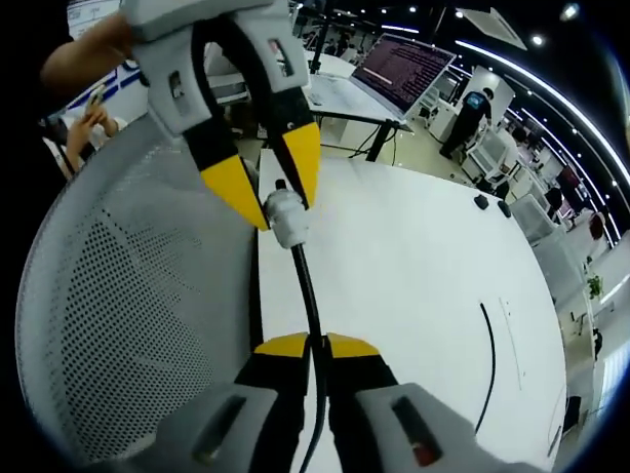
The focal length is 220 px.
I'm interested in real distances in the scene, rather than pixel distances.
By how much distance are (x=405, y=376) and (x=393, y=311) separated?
108 mm

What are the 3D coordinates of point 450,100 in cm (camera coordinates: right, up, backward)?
(332.4, 340.6, -377.7)

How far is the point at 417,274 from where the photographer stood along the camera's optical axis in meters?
0.37

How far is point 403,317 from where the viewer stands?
1.016 feet

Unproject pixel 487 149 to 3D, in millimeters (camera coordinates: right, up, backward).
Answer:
(2020, 1042, -1788)

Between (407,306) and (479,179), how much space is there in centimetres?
292.0

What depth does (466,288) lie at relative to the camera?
0.38 metres

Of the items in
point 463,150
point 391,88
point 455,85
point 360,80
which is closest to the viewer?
point 391,88

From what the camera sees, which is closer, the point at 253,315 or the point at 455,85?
the point at 253,315

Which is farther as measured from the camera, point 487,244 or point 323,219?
point 487,244

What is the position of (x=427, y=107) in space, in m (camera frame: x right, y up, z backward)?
(2.254, 2.642, -3.391)

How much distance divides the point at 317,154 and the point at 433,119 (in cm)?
446.5

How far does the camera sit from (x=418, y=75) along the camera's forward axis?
38.4 centimetres

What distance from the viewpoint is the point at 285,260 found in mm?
322

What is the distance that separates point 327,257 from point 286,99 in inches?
10.83

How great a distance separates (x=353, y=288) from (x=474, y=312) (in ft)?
0.96

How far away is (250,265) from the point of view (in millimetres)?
316

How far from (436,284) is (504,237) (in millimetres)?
536

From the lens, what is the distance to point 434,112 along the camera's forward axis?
3264 mm

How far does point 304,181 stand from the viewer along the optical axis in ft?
0.36

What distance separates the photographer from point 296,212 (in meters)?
0.11

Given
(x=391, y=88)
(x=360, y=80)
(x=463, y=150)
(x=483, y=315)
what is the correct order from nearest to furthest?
1. (x=483, y=315)
2. (x=391, y=88)
3. (x=360, y=80)
4. (x=463, y=150)

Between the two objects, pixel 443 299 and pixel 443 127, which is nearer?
pixel 443 299
